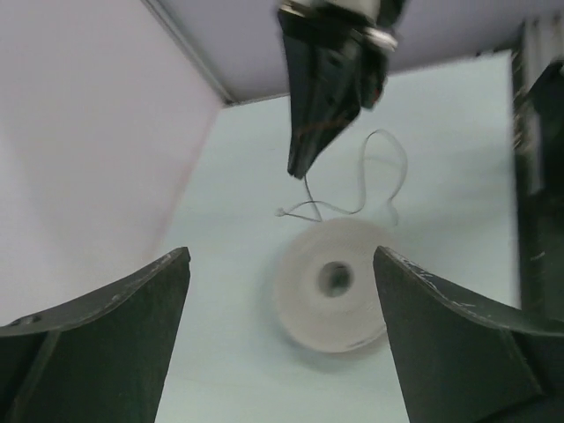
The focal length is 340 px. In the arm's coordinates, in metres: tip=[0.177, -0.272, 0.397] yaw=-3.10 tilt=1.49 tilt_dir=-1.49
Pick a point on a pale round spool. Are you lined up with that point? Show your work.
Pale round spool: at (326, 293)
Spot straight below the gripper: (411, 375)
Offset right in the picture ≈ -0.088 m
Offset up in the picture ≈ 0.108 m
Picture right, in the arm's axes = (cos(yaw), sin(yaw)) = (cos(-3.10), sin(-3.10)) = (-0.999, -0.042)
Picture up, in the arm's axes = (-sin(yaw), cos(yaw)) = (0.042, -0.999)
Move = offset right × picture right + offset up × picture up = -0.088 × (-0.999, -0.042) + 0.108 × (0.042, -0.999) = (0.092, -0.104) m
New position = tip + move = (0.177, -0.272) + (0.092, -0.104) = (0.269, -0.376) m
Length of the move = √(0.092² + (-0.104)²) = 0.139 m
Lined up (within 0.02 m)? 0.139 ≥ 0.02, so no
